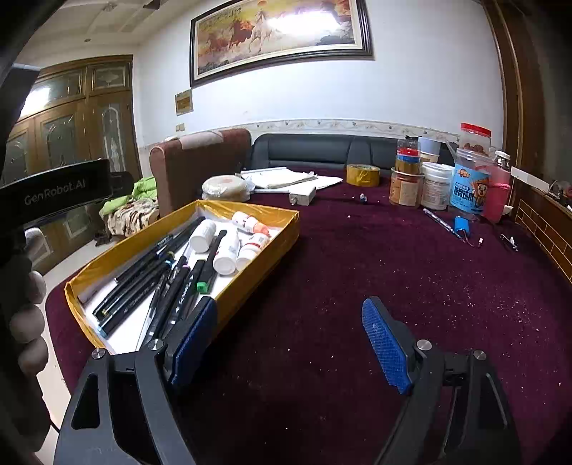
What's the distance to the spot at (312, 116) from the camera position? 1.65m
Depth reading at the spot at (203, 98)? 1.91m
How far into the scene is the spot at (216, 132), counting from the camera? 1.56m
Looking at this photo, would you say the spot at (250, 128) is nearer to the camera than the spot at (273, 428)? nope
depth of the spot at (151, 101) 2.18m
Between the spot at (216, 132) and the spot at (203, 98), how far is it? 0.85m
how far away is the spot at (250, 128) from the spot at (273, 428) 2.21m
